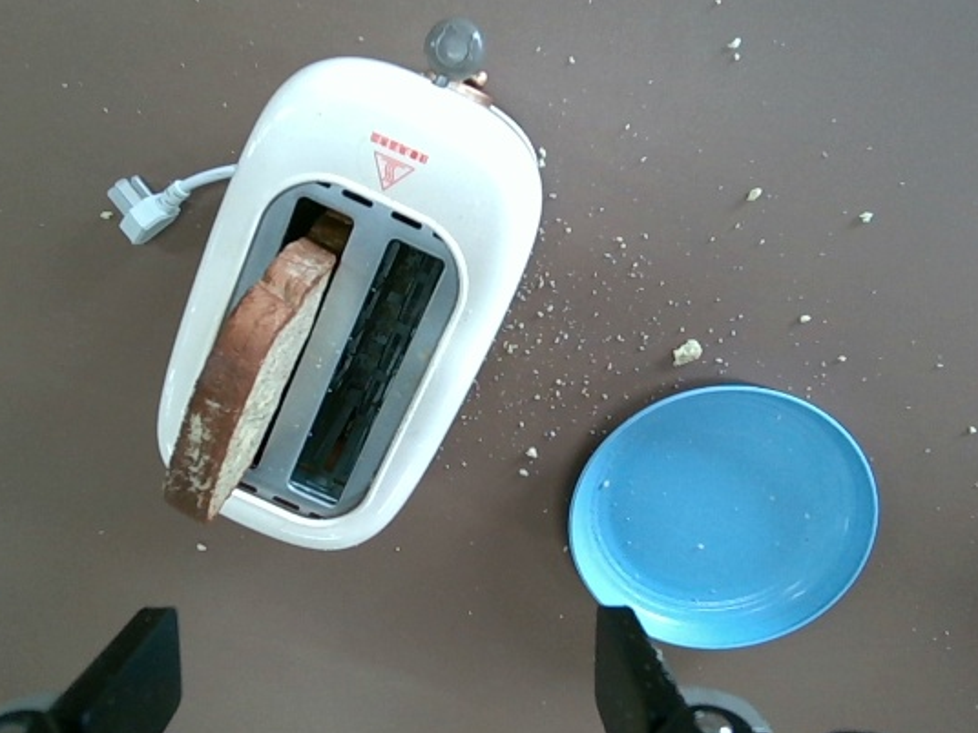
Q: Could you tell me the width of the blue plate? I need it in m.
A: 0.196 m
